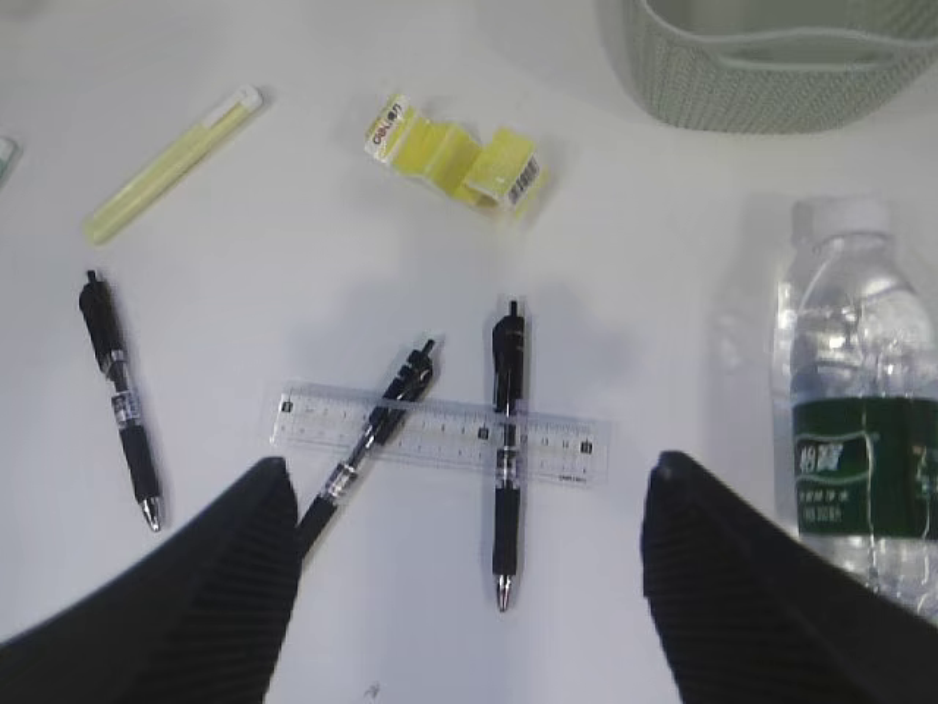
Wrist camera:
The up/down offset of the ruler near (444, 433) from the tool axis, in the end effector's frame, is 12.4 centimetres down.
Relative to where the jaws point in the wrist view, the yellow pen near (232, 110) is 1.3 centimetres up.
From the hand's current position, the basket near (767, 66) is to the right.
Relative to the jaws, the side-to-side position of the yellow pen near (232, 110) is 12.8 centimetres left.
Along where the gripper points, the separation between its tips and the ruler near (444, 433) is 20.3 centimetres.
